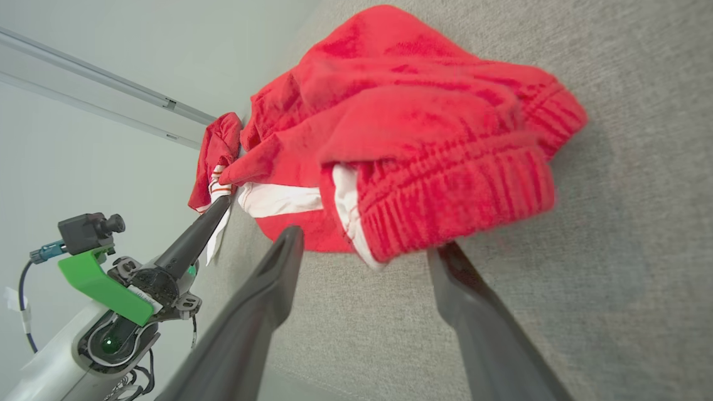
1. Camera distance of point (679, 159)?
8.6 cm
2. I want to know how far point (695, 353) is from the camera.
7.8 cm
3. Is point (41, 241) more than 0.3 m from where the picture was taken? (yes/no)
Yes
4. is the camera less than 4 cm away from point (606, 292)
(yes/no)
No
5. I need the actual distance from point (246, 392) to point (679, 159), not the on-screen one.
12.8 cm
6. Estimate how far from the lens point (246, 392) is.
6.2 cm
